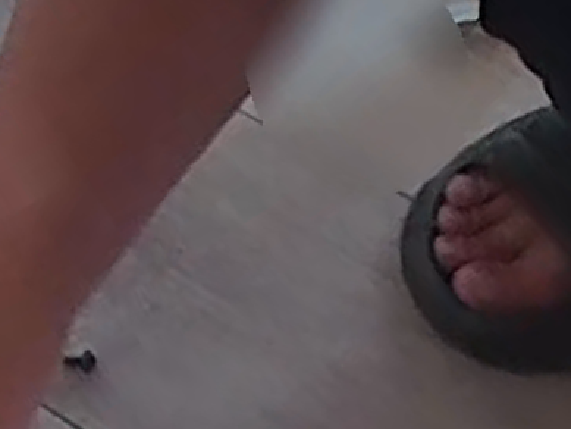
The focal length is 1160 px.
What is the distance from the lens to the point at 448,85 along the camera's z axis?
647 mm

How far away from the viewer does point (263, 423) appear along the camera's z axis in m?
0.52

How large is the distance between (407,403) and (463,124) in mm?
189

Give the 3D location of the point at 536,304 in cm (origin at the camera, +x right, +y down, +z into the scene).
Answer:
(11.3, 4.1, 54.7)

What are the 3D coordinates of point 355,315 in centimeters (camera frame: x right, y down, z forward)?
(3.3, 4.8, 56.7)

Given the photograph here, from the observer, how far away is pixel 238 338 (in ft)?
1.81

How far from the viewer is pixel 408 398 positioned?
0.53m

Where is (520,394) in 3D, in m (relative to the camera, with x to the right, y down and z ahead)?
(0.105, 0.081, 0.541)

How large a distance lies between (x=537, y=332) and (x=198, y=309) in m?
0.16

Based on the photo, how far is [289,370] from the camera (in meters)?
0.54

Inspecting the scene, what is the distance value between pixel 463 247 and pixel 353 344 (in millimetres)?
68

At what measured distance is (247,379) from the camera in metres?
0.54

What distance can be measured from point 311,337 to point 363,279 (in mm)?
43

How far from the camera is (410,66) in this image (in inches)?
25.01

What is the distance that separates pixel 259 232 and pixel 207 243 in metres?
0.03

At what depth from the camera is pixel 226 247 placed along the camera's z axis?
58.7 centimetres

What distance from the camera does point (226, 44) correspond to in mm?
373
